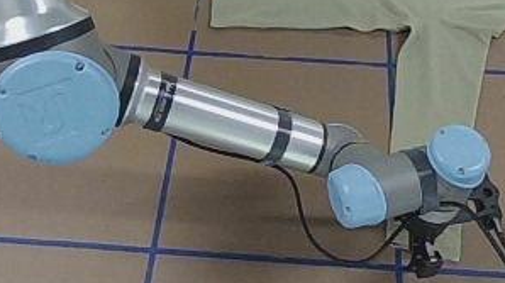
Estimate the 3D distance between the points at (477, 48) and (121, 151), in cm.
72.1
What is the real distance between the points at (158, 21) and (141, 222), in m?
0.439
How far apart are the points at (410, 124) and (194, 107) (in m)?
0.508
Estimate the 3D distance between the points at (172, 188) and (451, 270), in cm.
48.3
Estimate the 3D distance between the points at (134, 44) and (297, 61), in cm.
33.0
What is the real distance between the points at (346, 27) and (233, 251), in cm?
51.4
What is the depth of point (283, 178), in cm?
109.1
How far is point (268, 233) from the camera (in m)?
1.036
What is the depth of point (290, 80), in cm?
121.7
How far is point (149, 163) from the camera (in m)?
1.115
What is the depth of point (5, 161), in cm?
111.1
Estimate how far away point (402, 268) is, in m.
1.004
